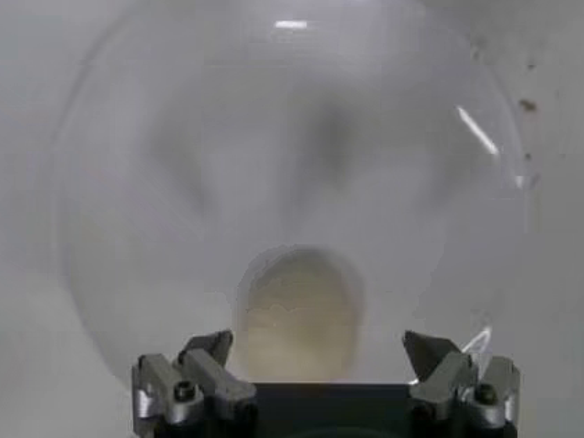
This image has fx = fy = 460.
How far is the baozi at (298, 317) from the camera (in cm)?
32.4
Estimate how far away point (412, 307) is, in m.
0.331
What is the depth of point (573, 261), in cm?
35.2
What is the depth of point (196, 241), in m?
0.305
